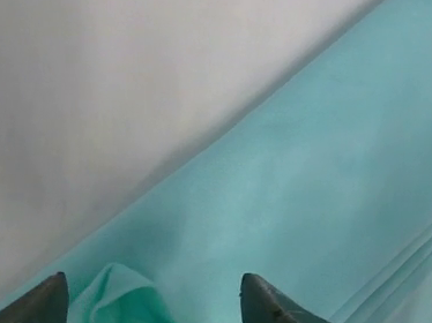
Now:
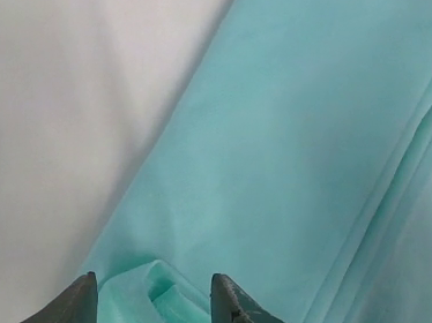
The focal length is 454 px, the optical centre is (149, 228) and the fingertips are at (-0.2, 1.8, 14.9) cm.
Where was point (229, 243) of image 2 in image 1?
[246, 264]
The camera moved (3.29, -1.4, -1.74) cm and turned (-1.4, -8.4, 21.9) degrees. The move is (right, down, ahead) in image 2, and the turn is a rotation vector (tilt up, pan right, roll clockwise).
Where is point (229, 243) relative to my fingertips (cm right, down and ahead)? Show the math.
Match in image 1: (246, 264)
Lens distortion: small
Corrected for the turn = (246, 264) rotated by (1.4, 8.4, -21.9) degrees = (321, 201)
Disparity in x = 321 - 229 = 92 px
Pixels from centre = 321 - 149 = 172 px
Depth = (focal length * move right - pixels from centre * move ahead) / disparity = (454 * 3.29 - 172 * (-1.74)) / 92 = (1493.66 - (-299.28)) / 92 = 1792.94 / 92 = 19.5 cm
Right of the camera = (x - centre x) * depth / focal length = (229 - 149) * 19.5 / 454 = 3.4 cm
Down from the camera = (y - centre y) * depth / focal length = (243 - 228) * 19.5 / 454 = 0.6 cm
From the fingertips = (right, down, depth) - fingertips = (3.4, 0.6, 19.5) - (-0.2, 1.8, 14.9) = (3.6, -1.2, 4.6) cm
Between the fingers? no
